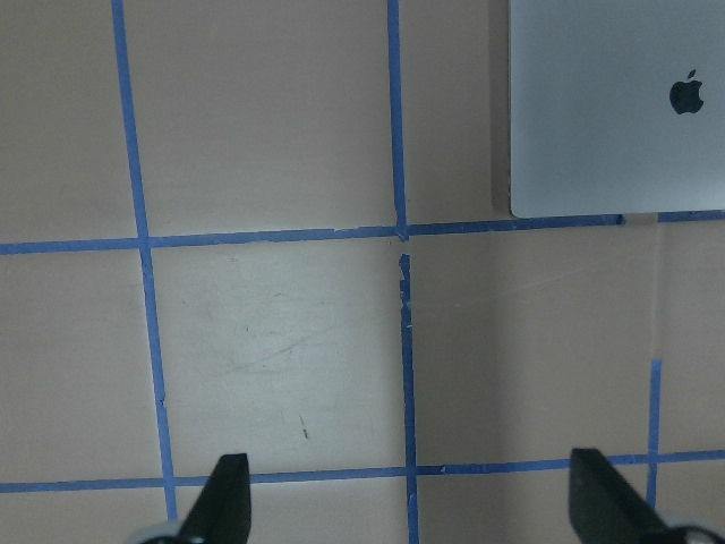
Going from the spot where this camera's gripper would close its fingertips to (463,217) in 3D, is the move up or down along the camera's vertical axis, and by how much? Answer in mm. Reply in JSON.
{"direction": "up", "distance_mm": 110}

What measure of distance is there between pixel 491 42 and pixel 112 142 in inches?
13.81

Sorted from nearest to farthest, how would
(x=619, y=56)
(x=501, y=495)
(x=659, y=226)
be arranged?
(x=619, y=56) < (x=659, y=226) < (x=501, y=495)

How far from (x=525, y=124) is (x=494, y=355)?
0.710ft

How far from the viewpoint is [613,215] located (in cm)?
48.7

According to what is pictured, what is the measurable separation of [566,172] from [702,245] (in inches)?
5.91

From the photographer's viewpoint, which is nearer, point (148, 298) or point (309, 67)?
point (309, 67)

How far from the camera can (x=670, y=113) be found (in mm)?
464

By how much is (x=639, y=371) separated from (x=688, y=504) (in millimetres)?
155

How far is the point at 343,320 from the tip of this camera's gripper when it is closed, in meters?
0.344

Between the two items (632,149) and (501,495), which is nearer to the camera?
(632,149)

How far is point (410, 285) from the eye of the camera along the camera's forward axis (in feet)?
1.631

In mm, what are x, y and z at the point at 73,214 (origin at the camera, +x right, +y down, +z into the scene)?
(-271, -55, 486)

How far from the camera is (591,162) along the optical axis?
0.472 meters

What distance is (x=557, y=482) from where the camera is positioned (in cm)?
52.7

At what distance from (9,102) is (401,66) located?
0.354 m

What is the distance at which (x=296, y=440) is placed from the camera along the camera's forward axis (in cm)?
52.0

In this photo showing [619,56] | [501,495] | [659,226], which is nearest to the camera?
[619,56]

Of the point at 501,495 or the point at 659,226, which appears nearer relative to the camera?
the point at 659,226

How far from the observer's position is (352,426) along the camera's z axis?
1.700ft

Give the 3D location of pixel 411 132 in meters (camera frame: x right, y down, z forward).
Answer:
(0.042, -0.129, 0.476)

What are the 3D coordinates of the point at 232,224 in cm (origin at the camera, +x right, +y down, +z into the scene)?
(-12.3, -4.6, 48.8)

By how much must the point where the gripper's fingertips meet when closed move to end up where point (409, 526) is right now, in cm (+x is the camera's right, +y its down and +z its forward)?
(3.2, 19.9, 37.4)

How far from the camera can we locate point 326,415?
1.694ft

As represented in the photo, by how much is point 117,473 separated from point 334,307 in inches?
10.89

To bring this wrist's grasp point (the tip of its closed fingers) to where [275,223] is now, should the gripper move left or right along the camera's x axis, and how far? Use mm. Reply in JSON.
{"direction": "left", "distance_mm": 96}

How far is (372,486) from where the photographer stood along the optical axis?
1.731 feet
